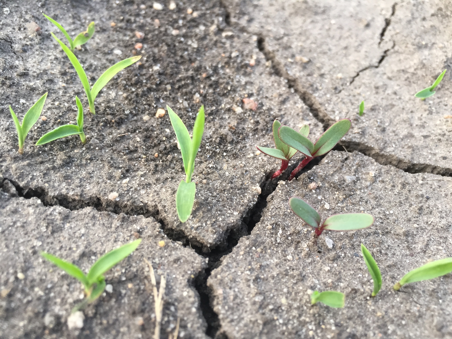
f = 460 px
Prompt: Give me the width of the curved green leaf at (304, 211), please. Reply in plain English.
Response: Looks like 0.2 inches.

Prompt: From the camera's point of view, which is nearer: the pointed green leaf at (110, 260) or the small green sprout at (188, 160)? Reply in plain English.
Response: I'd say the pointed green leaf.

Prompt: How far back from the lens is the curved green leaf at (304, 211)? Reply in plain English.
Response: About 5.9 inches from the camera.

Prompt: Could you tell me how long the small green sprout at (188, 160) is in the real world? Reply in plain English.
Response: 1.5 inches.

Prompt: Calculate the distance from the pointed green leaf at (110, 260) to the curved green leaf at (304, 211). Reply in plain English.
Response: Around 2.5 inches, point to point.

